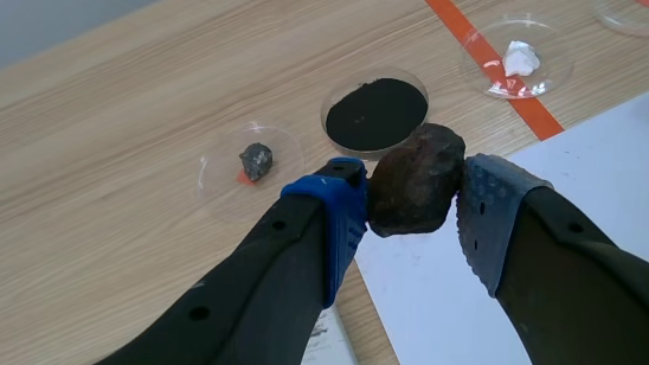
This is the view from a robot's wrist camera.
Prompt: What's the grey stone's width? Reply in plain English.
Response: Around 1.1 inches across.

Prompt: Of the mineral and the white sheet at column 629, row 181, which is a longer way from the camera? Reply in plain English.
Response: Probably the white sheet.

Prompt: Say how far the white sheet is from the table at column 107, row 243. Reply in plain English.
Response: roughly 15.5 inches

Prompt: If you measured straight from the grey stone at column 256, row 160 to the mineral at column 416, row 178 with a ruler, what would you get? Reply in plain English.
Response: They're about 9.6 inches apart.

